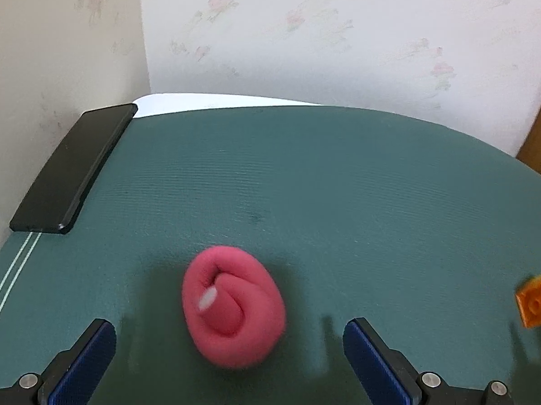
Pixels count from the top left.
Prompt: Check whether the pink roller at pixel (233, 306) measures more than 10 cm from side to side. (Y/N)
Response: N

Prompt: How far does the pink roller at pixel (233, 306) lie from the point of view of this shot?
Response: 0.111 m

